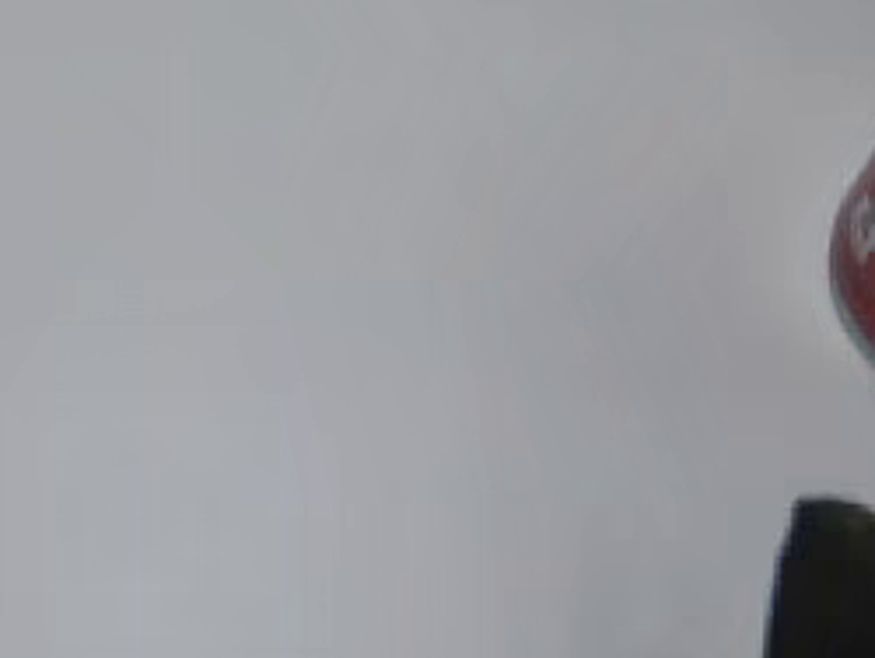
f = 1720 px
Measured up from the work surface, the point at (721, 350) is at 0 cm.
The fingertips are 20 cm off the work surface.
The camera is 32 cm above the work surface.
